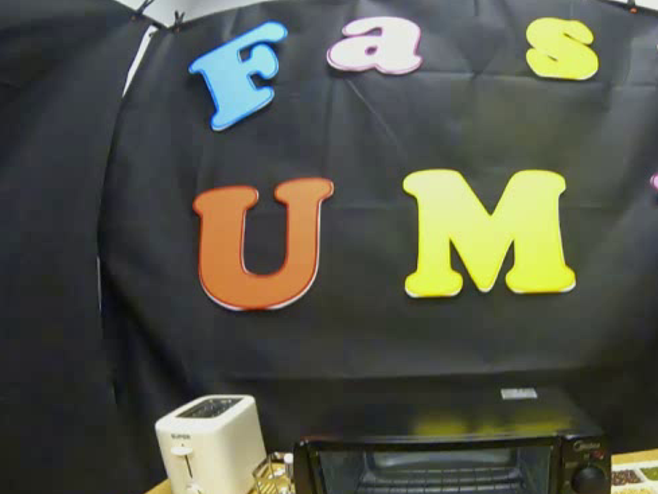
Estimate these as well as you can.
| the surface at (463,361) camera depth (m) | 0.76 |
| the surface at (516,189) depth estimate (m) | 0.82 |
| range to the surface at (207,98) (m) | 1.01 |
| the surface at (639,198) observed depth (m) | 0.73 |
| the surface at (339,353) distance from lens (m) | 0.81 |
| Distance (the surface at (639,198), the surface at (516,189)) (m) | 0.27 |
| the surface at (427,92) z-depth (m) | 0.92 |
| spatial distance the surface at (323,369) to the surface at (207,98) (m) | 0.79 |
